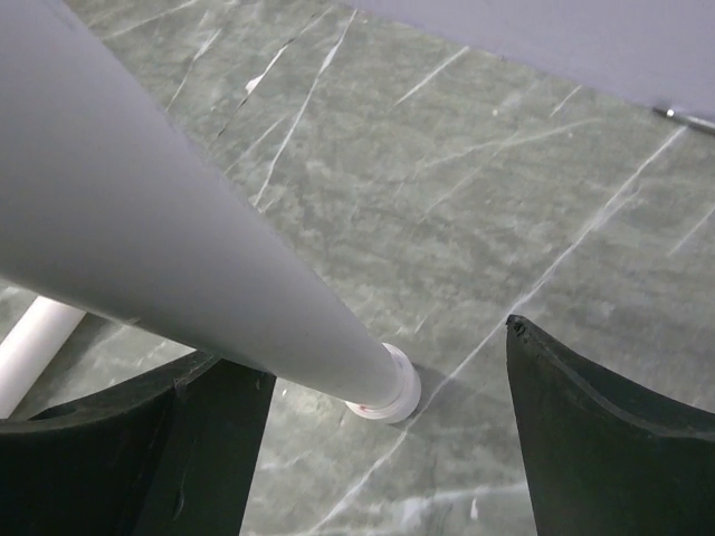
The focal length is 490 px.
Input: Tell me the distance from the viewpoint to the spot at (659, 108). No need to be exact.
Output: It's 28 cm away.
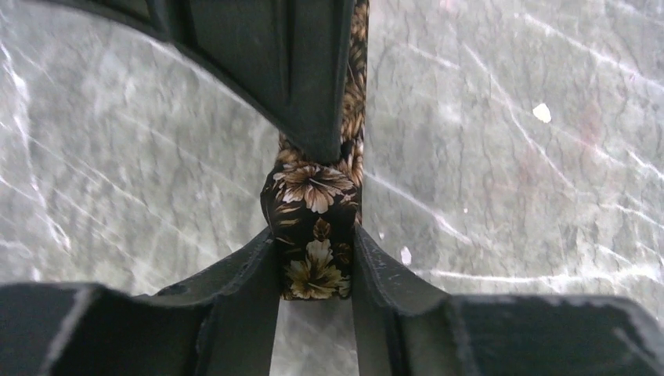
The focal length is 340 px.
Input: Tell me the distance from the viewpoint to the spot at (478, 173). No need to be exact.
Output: It's 17 cm away.
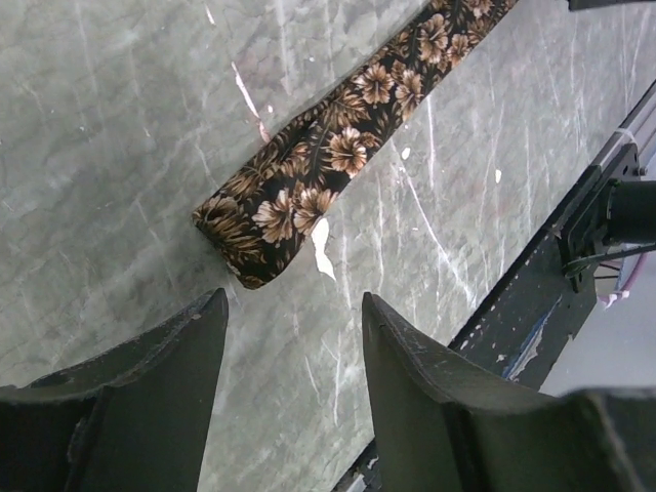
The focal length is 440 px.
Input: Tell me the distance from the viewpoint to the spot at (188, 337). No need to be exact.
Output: It's 10 cm away.
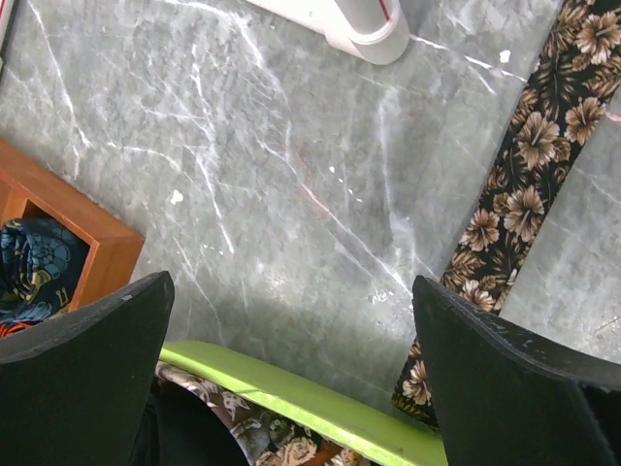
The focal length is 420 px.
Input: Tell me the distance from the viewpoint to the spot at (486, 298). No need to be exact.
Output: It's 25 cm away.
